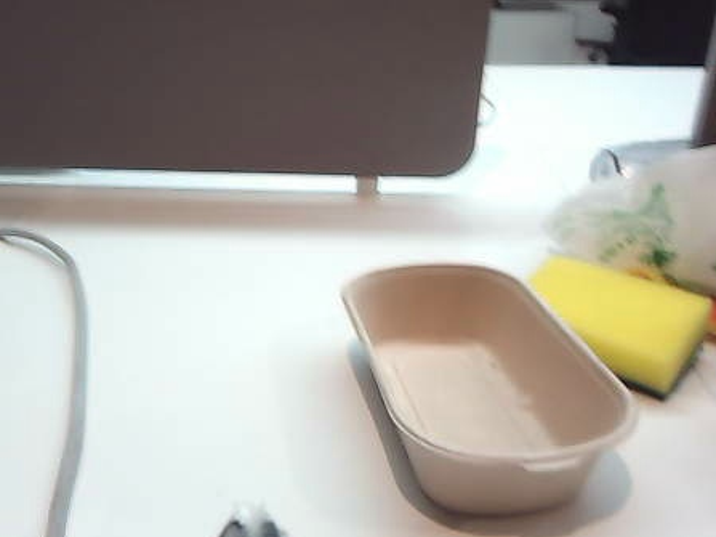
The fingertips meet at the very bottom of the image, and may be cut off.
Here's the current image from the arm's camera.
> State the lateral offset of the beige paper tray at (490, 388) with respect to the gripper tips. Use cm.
Right by 10.3 centimeters
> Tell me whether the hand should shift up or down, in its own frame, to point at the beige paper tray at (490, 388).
Down
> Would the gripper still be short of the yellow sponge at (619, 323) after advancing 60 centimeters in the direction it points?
No
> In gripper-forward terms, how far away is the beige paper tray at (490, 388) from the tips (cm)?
About 25.0 centimeters
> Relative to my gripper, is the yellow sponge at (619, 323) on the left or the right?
Right
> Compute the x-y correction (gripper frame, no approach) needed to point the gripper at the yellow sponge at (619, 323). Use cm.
Right by 17.6 centimeters, then down by 17.1 centimeters
